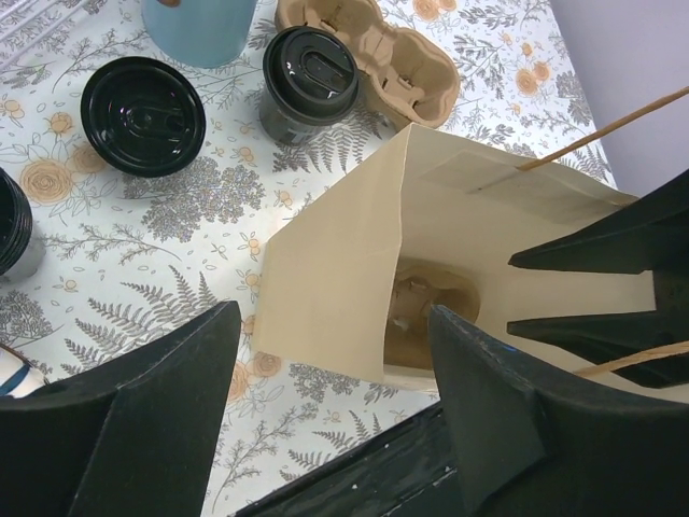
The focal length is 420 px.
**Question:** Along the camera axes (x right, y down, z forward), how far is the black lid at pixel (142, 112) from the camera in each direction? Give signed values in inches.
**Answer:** (-6.1, -4.7, 13.2)

